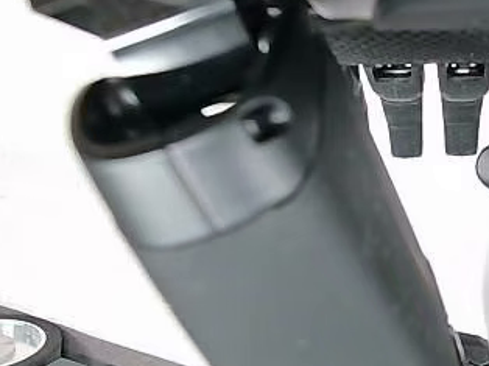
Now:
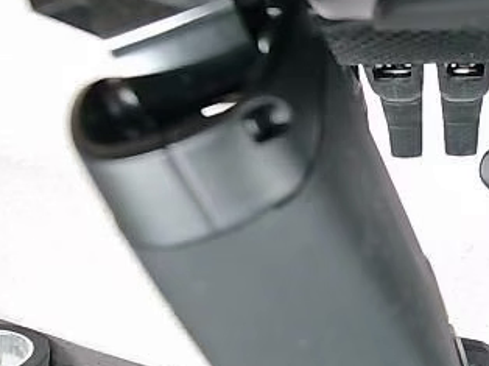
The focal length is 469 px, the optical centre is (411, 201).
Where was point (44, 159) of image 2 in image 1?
[54, 155]
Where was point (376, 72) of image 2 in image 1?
on the gripper
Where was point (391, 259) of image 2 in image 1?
on the gripper
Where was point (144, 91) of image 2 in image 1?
on the gripper
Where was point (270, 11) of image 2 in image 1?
on the gripper
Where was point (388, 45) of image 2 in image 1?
on the gripper
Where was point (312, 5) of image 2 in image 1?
on the gripper
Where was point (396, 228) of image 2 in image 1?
on the gripper
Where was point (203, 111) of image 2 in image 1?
on the gripper
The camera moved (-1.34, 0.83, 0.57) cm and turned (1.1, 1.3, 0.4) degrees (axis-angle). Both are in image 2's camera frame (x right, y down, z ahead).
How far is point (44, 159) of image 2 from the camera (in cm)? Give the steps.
Match in image 1: (54, 155)
Lens distortion: small
Without the rotation = (54, 155) rotated by (-1.1, -1.3, -0.4) degrees = (37, 166)
Disparity in x = 37 - 44 = -7 px, too small to triangulate
Depth ≈ 63.8 cm
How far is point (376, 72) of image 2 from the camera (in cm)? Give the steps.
Match in image 1: it moves with the camera, so can't triangulate
Depth ≈ 12.1 cm
